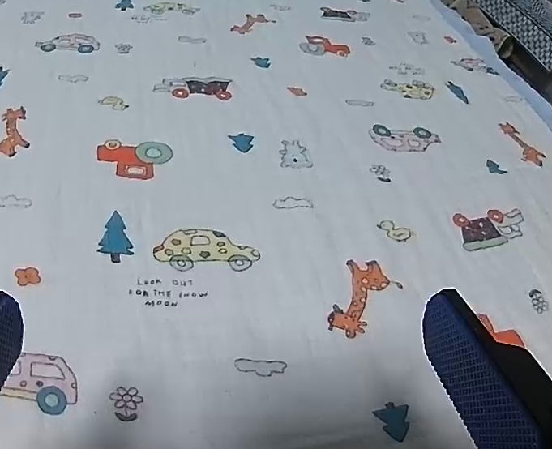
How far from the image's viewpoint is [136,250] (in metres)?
0.24

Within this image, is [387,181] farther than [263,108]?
No

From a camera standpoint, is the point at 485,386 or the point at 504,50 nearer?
the point at 485,386

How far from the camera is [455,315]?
10.3 centimetres

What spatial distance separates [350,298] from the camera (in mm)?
243

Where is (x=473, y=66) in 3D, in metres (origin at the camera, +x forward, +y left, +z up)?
(0.436, -0.193, 0.144)

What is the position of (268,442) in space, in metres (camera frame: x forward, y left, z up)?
(0.188, 0.001, -0.088)

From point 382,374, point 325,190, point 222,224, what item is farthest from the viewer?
point 325,190

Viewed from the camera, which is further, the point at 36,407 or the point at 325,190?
the point at 325,190

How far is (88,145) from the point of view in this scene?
28.5cm

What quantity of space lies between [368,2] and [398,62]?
0.457ft

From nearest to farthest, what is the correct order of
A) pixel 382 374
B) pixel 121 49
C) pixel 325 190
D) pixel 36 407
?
pixel 36 407 → pixel 382 374 → pixel 325 190 → pixel 121 49

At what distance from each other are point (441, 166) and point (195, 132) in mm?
165

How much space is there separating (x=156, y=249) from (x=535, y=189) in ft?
0.85

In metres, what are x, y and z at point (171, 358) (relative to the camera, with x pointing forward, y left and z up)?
(0.206, 0.043, -0.058)

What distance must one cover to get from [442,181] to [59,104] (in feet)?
0.85

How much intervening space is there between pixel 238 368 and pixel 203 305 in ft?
0.12

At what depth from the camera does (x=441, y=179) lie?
1.029 ft

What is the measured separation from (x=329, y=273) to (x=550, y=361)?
5.16 inches

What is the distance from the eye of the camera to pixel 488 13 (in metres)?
1.14

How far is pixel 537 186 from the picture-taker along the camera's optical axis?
32.6 cm

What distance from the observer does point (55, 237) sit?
23.7cm

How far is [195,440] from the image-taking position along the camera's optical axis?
7.24 inches
